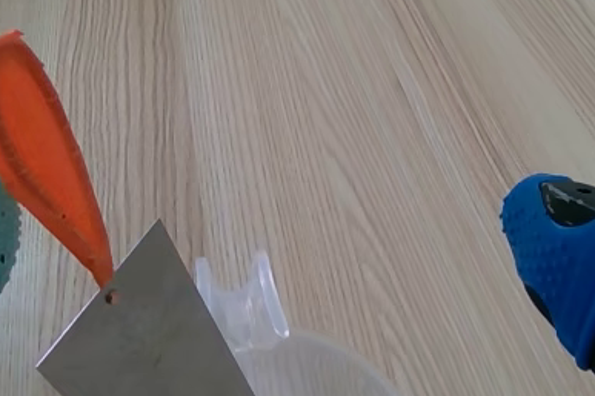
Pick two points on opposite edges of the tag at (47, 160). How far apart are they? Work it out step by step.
Real size ≈ 1.3 cm
Edges: (3, 184), (78, 144)
Apparent size = √((78 − 3)² + (184 − 144)²) = 85 px
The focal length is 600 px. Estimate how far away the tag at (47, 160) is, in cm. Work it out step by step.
Distance from the camera = focal length × real size ÷ apparent size = 600 × 1.3 ÷ 85 = 9.2 cm
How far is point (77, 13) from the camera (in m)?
0.434
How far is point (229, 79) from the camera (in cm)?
39.8
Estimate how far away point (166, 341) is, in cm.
16.0
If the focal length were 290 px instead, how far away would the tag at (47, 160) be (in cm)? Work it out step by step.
Distance from the camera = focal length × real size ÷ apparent size = 290 × 1.3 ÷ 85 = 4.4 cm
